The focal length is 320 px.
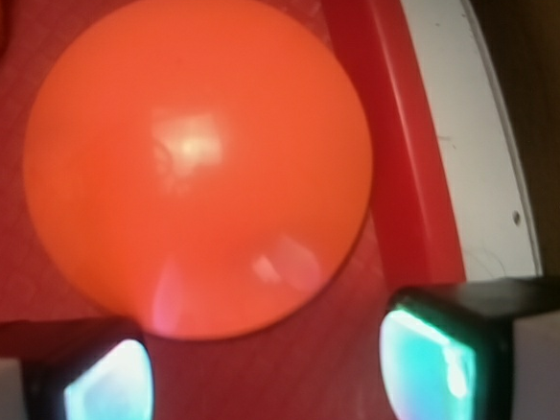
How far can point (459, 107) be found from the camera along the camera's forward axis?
11.0cm

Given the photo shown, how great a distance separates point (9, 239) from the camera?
3.28 inches

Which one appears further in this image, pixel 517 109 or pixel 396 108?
pixel 517 109

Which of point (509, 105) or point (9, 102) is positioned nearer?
point (9, 102)

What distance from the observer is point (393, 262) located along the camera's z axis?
95mm

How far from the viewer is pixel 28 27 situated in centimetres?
8.8

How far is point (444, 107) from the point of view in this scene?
0.357 feet

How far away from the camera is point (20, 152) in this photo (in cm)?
8.5

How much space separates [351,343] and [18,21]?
14.5 centimetres

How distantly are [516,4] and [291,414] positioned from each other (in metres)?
0.164

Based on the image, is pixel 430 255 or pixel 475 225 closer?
pixel 430 255

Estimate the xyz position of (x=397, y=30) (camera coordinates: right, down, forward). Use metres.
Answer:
(0.032, -0.049, 0.086)

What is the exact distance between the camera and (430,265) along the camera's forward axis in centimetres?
8.4

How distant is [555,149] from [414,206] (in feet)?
0.234

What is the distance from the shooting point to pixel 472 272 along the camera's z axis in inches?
4.19

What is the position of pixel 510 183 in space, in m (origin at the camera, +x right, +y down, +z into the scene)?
(0.083, -0.010, 0.111)

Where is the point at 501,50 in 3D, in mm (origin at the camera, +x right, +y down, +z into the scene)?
(83, -60, 114)

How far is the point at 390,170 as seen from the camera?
90 mm

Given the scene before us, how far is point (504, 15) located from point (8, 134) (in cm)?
17.6
